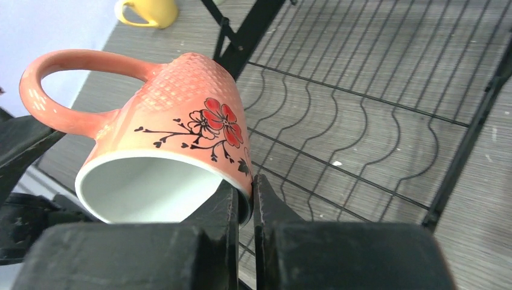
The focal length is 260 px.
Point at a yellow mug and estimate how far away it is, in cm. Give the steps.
Location: (159, 16)
Endpoints: (116, 14), (177, 14)
Size in pixels = 177 - 116 = 61 px
True size ~ 11.5 cm
Distance from the camera = focal length * true size / size in pixels = 260 * 11.5 / 61 = 49.0 cm
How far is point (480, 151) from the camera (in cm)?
25.5
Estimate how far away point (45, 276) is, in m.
0.030
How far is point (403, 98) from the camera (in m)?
0.281
